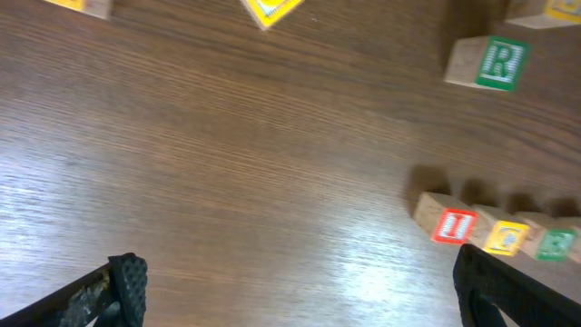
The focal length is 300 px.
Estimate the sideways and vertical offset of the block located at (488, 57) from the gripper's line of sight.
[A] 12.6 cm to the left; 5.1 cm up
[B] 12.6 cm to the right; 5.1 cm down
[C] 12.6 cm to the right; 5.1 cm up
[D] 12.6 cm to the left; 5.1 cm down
[C] 12.6 cm to the right; 5.1 cm up
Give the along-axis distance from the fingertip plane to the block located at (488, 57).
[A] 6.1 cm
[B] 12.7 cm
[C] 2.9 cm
[B] 12.7 cm
